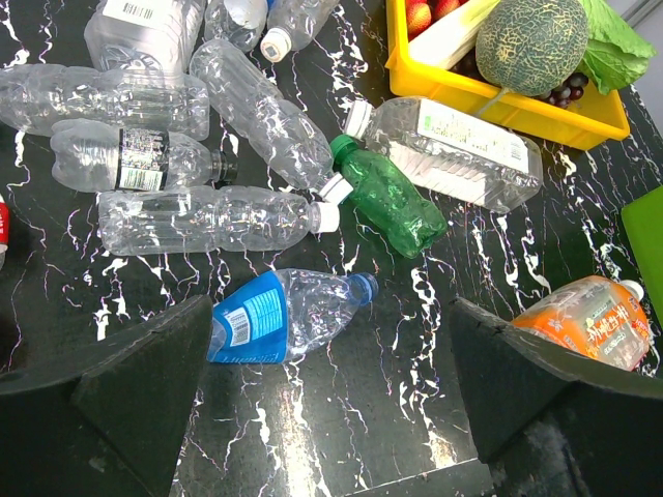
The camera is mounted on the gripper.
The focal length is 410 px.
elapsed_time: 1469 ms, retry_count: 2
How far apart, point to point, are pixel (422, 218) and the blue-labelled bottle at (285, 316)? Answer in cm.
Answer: 17.0 cm
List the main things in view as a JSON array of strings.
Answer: ["clear plastic bottles", "green plastic bottle", "bottle with blue label", "bottle with orange label", "clear plastic container with label", "yellow bin", "melon", "leafy greens", "gripper fingers"]
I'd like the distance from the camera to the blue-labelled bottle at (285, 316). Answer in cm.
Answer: 34.1 cm
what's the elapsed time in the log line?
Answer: 1469 ms
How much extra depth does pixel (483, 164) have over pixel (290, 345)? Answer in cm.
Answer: 8.1 cm
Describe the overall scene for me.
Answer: Crushed plastic bottles and containers are scattered over a black surface with white marble-like veins. A yellow bin of produce sits at the top right, and part of a green object shows at the right edge. Two dark gripper fingers reach in from the bottom.
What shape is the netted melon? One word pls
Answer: Round
